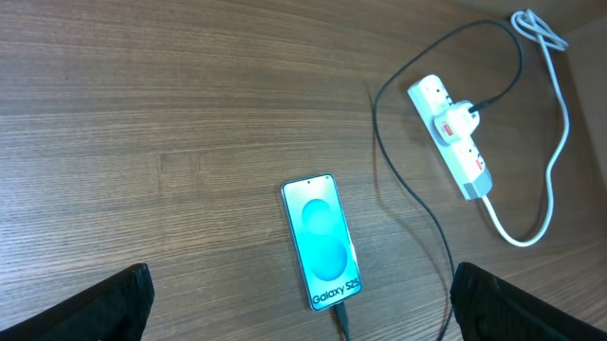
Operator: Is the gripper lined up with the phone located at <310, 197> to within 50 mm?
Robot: no
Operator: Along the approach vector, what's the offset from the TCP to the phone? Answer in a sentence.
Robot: The fingertips would come level with the phone after a forward move of 239 mm.
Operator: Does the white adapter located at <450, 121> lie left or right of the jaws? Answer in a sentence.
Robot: Measured against the claw, the white adapter located at <450, 121> lies right.
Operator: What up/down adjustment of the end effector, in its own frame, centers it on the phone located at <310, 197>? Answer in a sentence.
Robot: The up/down offset of the phone located at <310, 197> from the tool axis, in the gripper's own frame, is 113 mm down.
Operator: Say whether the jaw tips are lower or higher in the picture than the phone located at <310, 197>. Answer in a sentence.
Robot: In the picture, the jaw tips appear lower than the phone located at <310, 197>.
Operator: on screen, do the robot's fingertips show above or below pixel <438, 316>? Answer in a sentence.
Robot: The robot's fingertips appear above pixel <438, 316> in the image.
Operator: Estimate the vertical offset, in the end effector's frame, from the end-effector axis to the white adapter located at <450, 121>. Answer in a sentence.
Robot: The up/down move of the end effector in its own frame that lines it up with the white adapter located at <450, 121> is 56 mm down.
